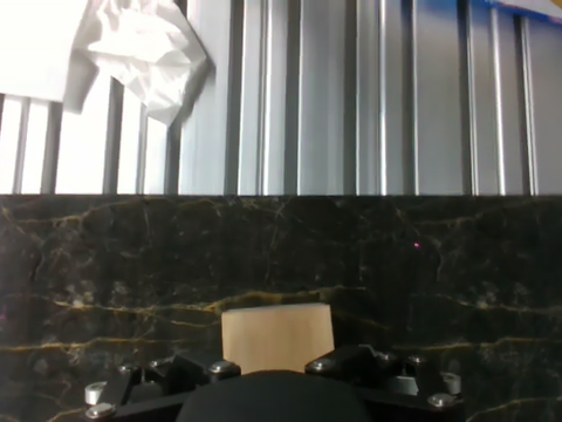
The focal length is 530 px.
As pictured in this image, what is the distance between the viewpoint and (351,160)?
360 millimetres

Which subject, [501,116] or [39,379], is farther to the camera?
[501,116]

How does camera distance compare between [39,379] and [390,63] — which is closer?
[39,379]

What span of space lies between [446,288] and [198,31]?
0.244 meters

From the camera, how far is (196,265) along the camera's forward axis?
0.345 metres

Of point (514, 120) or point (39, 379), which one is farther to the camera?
point (514, 120)

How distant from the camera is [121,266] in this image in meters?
0.344

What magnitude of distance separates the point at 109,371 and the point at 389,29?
0.970 feet

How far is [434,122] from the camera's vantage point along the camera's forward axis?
0.364m

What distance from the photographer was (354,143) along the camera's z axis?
0.361 m

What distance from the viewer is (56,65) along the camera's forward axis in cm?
35.2

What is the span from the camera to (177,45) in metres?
0.347

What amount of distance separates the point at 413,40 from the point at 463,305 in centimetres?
18.5

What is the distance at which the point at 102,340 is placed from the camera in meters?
0.337

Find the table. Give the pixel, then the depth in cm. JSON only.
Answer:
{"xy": [489, 271], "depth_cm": 34.8}

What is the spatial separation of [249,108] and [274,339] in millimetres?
162

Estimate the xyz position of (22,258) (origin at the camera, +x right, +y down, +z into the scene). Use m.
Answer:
(-0.167, 0.031, 0.344)

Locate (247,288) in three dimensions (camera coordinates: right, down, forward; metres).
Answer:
(-0.022, 0.051, 0.343)

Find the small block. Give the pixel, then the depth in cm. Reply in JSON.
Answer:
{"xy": [278, 338], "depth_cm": 28.4}
